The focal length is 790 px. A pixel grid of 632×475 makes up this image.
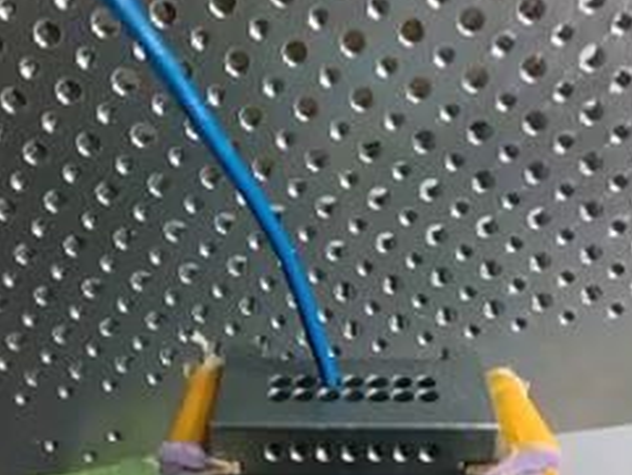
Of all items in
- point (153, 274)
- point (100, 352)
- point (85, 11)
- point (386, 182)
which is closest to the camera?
point (85, 11)

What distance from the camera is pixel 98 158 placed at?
0.965 ft

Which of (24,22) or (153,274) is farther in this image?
(153,274)

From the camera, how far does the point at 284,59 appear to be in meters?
0.275

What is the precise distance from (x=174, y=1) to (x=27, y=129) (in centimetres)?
7.3

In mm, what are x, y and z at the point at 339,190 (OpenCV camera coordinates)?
(9, -18, 299)

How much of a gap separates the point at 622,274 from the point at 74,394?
24.1cm

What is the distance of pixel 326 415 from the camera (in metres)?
0.108

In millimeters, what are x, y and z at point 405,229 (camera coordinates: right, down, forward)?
(35, -3, 307)

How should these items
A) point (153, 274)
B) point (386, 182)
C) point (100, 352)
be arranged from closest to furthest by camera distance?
point (386, 182)
point (153, 274)
point (100, 352)

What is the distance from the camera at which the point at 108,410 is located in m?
0.357

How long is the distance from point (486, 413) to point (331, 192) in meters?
0.198

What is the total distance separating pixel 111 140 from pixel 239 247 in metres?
0.063

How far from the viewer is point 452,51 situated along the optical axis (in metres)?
0.274

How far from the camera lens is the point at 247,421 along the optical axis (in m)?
0.108

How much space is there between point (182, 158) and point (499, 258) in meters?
0.130

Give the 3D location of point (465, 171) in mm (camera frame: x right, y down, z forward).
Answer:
(56, -25, 295)

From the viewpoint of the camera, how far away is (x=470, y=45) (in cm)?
27.1

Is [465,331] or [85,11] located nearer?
[85,11]

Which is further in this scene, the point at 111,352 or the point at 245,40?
the point at 111,352

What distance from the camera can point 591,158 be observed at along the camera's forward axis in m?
0.295

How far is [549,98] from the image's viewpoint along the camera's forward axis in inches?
11.02
